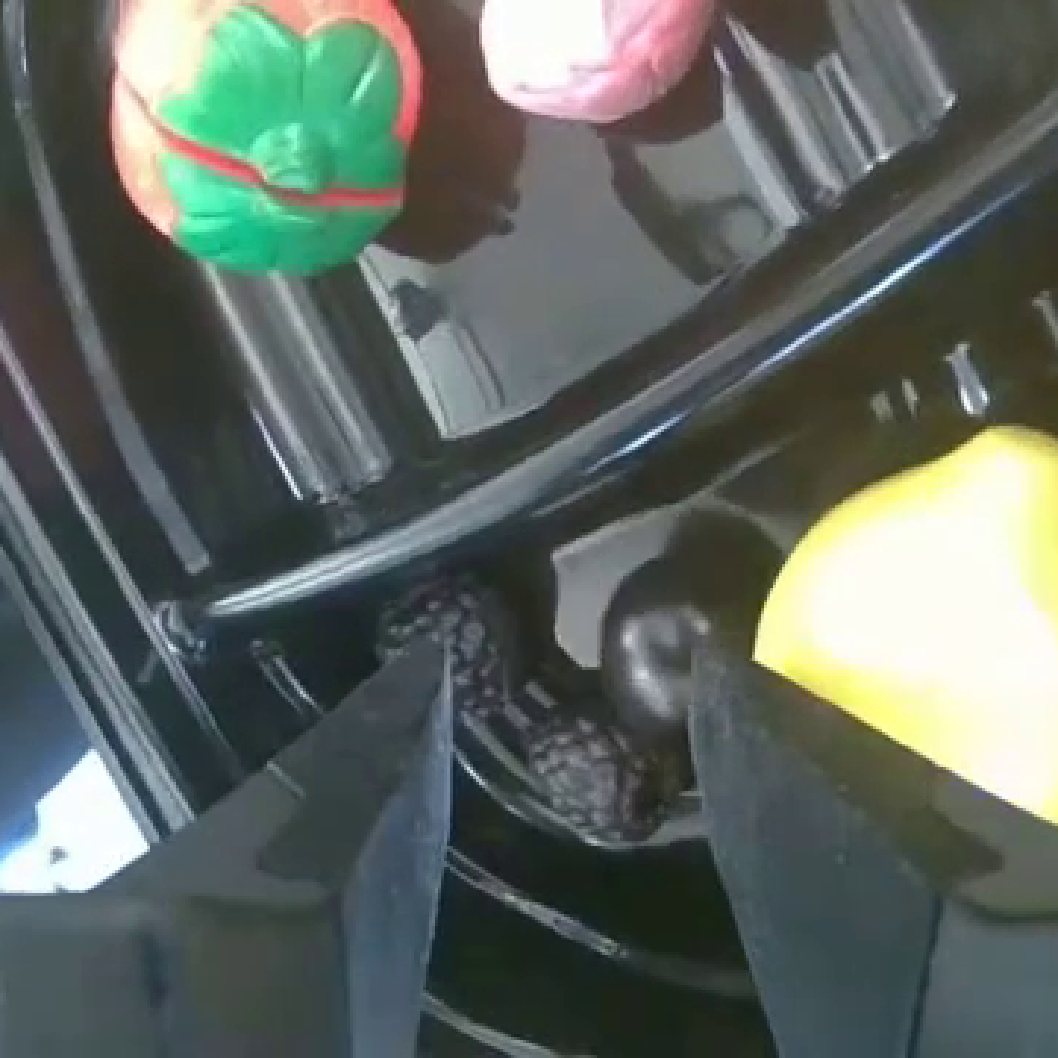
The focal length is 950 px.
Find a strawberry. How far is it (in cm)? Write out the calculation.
Location: (268, 124)
Edge pixels: (113, 138), (412, 138)
Span in the image = 412 - 113 = 299 px
Physical span ≈ 4.0 cm
Distance = focal length × physical span / span in the image = 950 × 4.0 / 299 = 12.7 cm
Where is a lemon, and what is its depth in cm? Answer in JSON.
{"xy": [968, 624], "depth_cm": 9.9}
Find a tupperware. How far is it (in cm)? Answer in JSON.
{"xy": [533, 504], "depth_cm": 11.9}
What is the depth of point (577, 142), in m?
0.142
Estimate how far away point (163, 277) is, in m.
0.171
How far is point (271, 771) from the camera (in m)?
0.072
